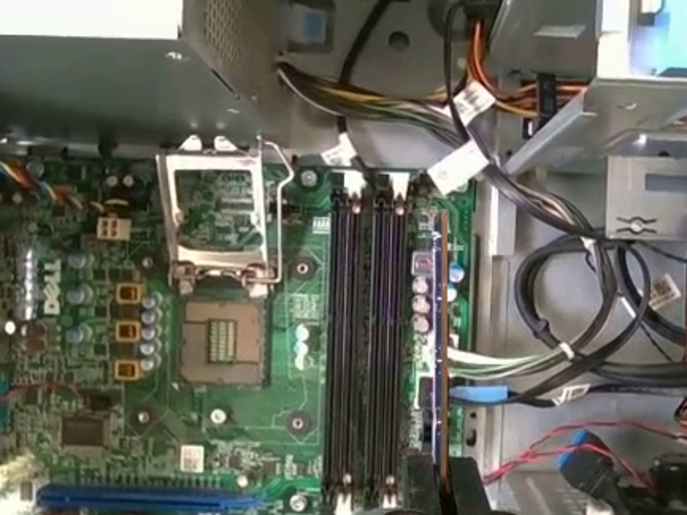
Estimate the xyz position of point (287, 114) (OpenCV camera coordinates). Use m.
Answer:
(-0.026, -0.069, 0.309)

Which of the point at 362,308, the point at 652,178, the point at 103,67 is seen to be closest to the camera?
the point at 103,67

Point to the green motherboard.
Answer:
[256, 420]

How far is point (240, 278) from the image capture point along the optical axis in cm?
30.3

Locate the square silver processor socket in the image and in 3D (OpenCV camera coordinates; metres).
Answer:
[226,341], at (-0.056, 0.041, 0.307)

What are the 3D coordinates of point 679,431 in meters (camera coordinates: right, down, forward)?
(0.168, 0.087, 0.295)

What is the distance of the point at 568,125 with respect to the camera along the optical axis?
177mm

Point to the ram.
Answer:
[440,355]

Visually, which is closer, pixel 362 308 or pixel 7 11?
pixel 7 11

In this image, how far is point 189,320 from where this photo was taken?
0.31 meters

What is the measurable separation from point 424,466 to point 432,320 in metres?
0.14

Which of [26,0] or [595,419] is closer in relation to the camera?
[26,0]

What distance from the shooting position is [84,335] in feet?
1.02

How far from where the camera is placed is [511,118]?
0.30 meters

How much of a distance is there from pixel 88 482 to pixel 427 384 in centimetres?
17.4

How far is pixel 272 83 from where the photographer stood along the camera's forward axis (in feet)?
0.91

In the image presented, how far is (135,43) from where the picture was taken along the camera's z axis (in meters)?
0.17

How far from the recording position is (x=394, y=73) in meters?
0.31

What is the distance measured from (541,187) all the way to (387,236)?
76 mm

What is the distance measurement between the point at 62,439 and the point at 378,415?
154 millimetres
